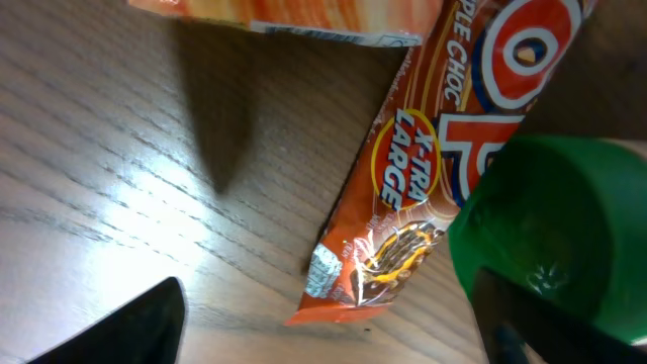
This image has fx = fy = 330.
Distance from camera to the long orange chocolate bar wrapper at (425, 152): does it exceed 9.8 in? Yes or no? no
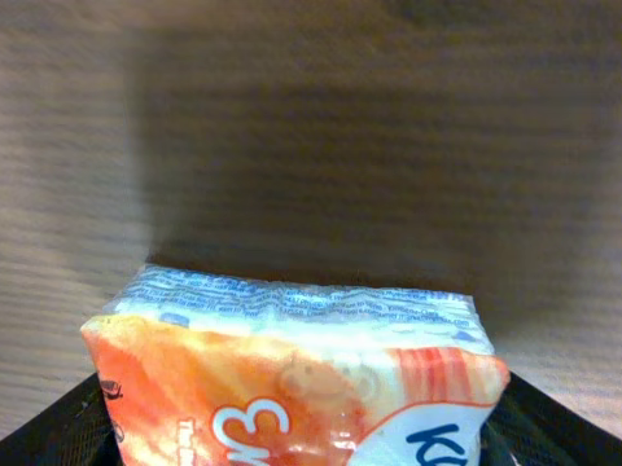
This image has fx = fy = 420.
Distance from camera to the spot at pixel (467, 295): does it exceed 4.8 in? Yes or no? no
